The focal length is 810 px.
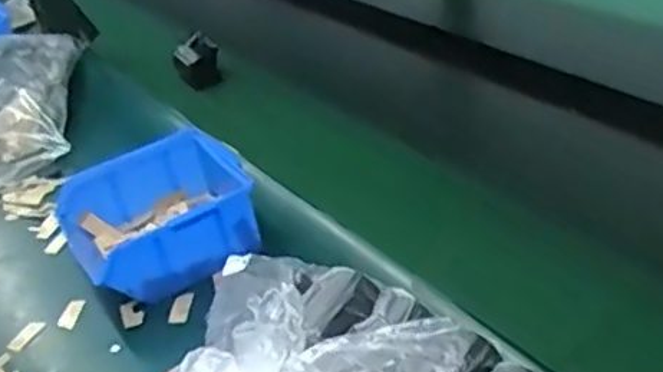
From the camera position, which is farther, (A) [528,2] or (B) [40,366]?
(A) [528,2]

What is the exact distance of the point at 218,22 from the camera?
1171 millimetres

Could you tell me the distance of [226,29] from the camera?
46.42 inches

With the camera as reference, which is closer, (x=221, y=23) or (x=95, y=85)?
(x=95, y=85)

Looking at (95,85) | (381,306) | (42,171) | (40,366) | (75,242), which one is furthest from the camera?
(95,85)

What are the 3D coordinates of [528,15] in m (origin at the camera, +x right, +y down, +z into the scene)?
(0.339, -0.293, 1.379)

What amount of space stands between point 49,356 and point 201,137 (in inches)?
8.31

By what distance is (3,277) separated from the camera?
2.260 feet

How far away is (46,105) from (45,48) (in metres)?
0.135

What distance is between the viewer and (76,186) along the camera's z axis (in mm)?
662

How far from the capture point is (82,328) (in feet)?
1.997

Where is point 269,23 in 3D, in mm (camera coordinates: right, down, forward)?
(-92, -239, 1194)

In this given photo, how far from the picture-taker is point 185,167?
0.695 m

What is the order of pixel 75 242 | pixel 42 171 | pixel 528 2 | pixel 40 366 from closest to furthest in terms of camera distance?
pixel 40 366 → pixel 75 242 → pixel 42 171 → pixel 528 2

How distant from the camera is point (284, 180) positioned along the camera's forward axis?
1.051 m

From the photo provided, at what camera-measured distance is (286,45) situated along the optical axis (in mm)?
1184

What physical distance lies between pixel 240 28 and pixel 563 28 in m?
0.559

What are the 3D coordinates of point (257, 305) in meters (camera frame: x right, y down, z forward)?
(-0.020, 0.033, 0.224)

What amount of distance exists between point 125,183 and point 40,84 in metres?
0.252

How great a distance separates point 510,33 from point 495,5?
0.203 feet

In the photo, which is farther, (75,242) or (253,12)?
(253,12)

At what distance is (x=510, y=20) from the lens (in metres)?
1.403

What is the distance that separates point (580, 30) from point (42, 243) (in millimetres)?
988
